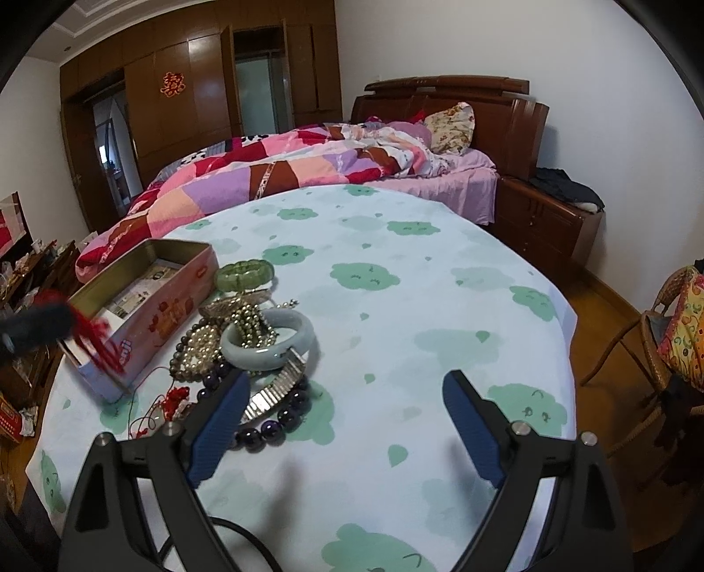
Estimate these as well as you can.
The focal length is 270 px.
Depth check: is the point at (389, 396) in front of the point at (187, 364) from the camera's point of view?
Yes
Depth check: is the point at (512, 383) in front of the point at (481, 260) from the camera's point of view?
Yes
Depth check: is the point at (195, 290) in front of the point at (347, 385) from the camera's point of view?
No
